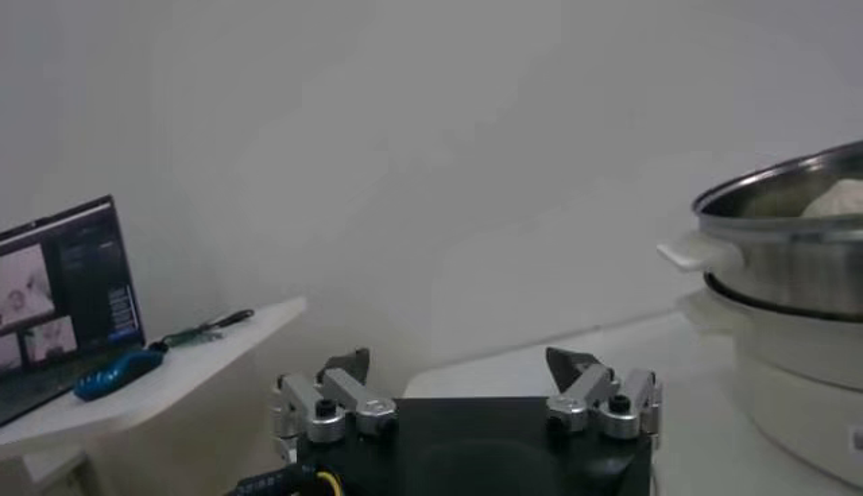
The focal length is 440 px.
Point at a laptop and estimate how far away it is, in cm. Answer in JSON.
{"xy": [70, 316], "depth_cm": 71.5}
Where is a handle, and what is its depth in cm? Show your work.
Pixel: (699, 254)
Edges: (658, 251), (740, 251)
Apparent size = 740 - 658 = 82 px
Actual size ≈ 7.3 cm
Depth = focal length × actual size / apparent size = 440 × 7.3 / 82 = 39.2 cm
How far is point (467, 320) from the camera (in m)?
0.774
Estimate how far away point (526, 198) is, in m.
0.720
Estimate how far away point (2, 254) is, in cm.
74.6
